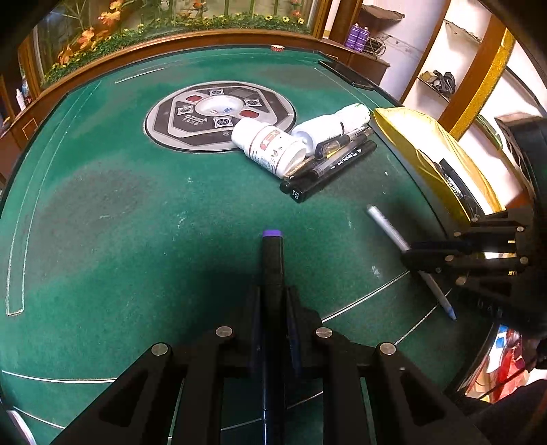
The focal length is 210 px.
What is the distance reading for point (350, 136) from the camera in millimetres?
195

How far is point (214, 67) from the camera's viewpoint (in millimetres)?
305

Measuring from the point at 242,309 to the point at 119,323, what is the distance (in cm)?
8.7

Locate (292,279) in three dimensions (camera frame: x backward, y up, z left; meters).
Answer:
(-0.136, -0.029, -0.015)

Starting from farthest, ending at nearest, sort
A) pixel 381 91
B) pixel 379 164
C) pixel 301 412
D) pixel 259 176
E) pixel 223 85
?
pixel 381 91 → pixel 223 85 → pixel 379 164 → pixel 259 176 → pixel 301 412

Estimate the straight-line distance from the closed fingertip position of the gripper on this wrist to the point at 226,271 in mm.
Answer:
30

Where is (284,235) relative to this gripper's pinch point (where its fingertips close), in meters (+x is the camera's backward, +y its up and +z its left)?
(-0.020, 0.035, -0.011)

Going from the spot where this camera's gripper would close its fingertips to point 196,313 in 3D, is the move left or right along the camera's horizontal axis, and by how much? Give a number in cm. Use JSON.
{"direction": "left", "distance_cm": 4.5}

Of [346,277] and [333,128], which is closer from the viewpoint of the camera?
[346,277]

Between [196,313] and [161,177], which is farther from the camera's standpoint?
[161,177]

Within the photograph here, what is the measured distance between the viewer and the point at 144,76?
0.276 metres

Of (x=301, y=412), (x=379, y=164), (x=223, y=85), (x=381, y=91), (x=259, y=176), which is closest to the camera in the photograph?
(x=301, y=412)

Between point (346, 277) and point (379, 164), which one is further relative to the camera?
point (379, 164)

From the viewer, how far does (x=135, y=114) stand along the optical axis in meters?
0.204

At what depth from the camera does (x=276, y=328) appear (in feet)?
0.359

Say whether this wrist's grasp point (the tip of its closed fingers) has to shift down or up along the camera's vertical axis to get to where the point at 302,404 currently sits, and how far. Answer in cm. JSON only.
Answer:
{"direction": "down", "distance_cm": 6.8}

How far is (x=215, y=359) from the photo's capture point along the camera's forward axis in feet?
0.206

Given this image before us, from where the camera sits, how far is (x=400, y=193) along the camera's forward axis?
7.79 inches

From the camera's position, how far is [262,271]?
128 millimetres

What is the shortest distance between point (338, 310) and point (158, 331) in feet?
0.384

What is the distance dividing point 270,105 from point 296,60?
32.6cm

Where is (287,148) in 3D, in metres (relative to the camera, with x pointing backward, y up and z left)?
(-0.149, 0.066, -0.013)

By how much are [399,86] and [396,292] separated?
1704 millimetres

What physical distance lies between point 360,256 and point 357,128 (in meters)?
0.161

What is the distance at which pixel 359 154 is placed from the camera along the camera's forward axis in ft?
0.635

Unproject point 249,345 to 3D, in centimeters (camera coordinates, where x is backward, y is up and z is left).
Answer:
(-7.4, -4.3, 0.8)

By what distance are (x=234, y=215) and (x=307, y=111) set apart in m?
0.198
